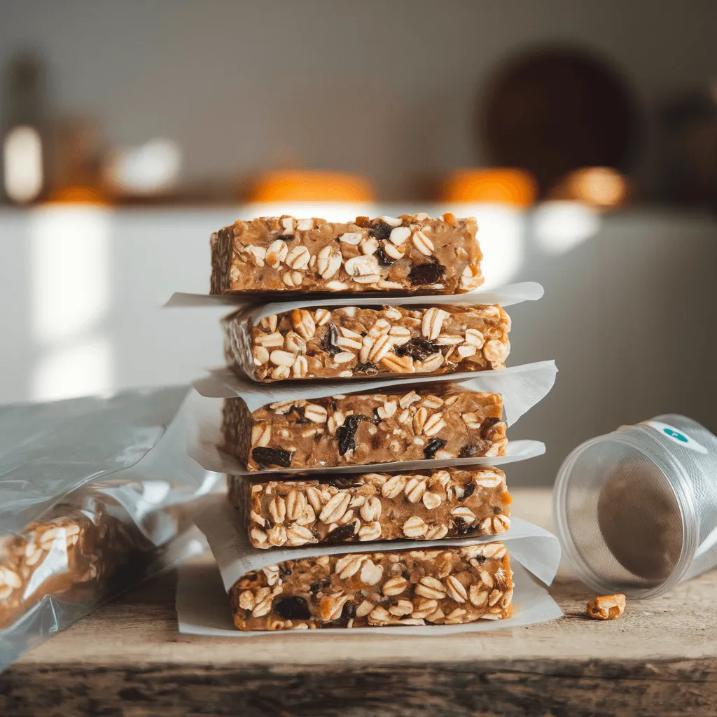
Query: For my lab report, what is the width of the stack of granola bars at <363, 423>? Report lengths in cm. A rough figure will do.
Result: 8 centimeters
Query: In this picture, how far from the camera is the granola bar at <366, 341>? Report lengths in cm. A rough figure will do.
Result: 37 centimeters
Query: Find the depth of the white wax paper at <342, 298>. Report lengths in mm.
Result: 372 millimeters
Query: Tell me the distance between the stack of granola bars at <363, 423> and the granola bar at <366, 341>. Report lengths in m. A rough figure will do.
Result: 0.02 meters
